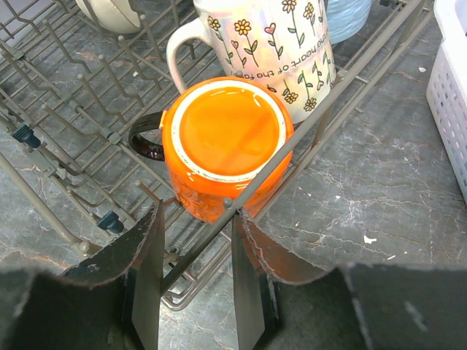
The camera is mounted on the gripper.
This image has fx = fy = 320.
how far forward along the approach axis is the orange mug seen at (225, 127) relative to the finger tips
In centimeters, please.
7.0cm
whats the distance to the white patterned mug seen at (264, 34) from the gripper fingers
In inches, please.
5.4in
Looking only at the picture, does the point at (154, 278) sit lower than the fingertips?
yep
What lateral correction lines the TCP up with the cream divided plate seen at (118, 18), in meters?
0.089m left
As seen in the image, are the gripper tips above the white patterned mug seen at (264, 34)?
nope
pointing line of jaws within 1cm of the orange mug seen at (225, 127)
nope
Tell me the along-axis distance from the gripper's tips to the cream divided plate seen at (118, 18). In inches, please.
10.6in
